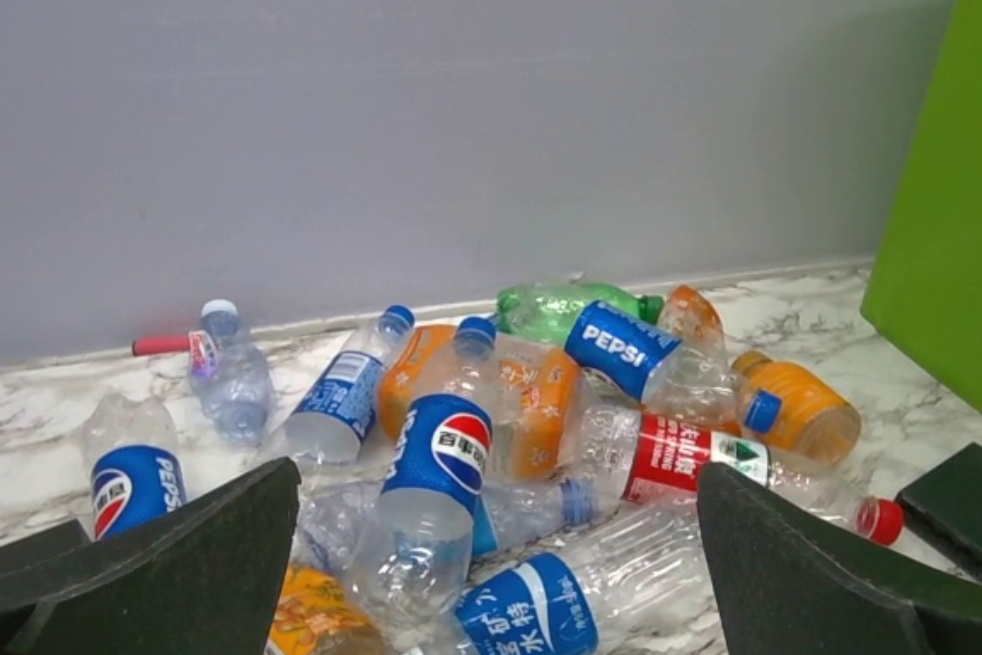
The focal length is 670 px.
[request] Would a robot be mistaken if it reported that the bottle at (130, 435) appears right of the blue label at (611, 341) in the camera image?
[reply] Yes.
[request] Scanning the photo from the right edge inward, does the blue label at (611, 341) show up later than the bottle at (130, 435)?
[reply] No.
